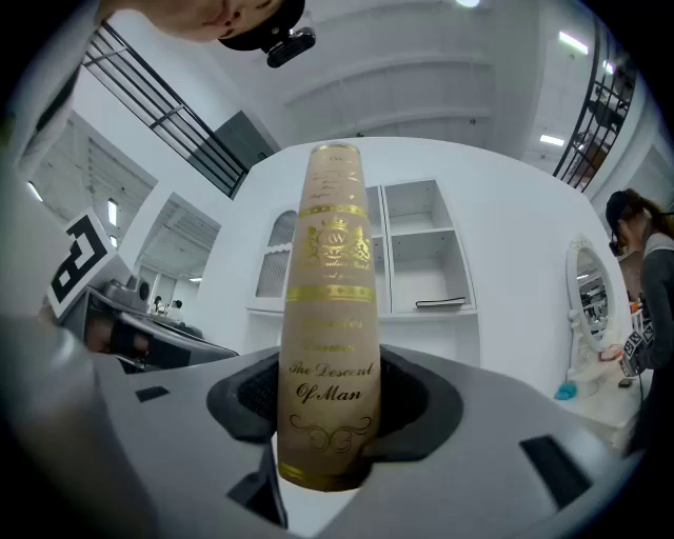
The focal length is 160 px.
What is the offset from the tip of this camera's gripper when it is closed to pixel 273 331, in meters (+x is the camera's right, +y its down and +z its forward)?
(-0.353, 0.312, 0.727)

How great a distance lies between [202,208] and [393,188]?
2.112 meters

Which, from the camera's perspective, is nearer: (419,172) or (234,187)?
(419,172)

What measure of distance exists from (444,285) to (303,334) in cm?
81.9

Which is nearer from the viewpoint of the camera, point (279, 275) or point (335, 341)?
point (335, 341)

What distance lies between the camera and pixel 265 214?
148.6cm

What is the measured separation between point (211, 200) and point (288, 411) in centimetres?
241.5

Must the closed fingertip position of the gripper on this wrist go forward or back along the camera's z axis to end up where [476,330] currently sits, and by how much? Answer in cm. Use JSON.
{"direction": "forward", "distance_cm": 30.4}

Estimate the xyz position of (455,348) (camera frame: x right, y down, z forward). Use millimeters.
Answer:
(524, 362, 559)

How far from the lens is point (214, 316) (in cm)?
118.2

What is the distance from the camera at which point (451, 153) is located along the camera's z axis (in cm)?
101.8

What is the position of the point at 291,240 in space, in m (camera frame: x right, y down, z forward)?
(-0.238, -0.139, 0.806)

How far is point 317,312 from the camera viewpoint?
8.0 cm

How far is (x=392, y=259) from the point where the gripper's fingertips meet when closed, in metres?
0.532

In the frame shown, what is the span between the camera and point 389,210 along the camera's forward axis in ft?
2.903

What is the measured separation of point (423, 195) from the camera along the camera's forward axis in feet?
2.450

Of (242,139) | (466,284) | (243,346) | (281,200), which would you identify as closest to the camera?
(466,284)

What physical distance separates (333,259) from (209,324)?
65.55 inches

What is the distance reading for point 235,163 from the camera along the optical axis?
2.164 meters

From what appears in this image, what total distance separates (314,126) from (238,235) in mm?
3254

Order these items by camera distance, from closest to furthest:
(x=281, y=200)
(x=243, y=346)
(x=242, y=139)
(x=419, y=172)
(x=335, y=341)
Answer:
(x=335, y=341) → (x=243, y=346) → (x=419, y=172) → (x=281, y=200) → (x=242, y=139)

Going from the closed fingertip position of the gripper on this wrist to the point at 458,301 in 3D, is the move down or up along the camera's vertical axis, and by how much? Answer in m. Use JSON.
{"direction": "down", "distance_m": 0.050}

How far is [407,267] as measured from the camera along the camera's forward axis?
788mm

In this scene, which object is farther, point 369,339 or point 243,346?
point 243,346

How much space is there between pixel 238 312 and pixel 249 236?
747 mm

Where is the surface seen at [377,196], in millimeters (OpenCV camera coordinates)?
(221, -384, 805)

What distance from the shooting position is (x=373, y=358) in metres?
0.084
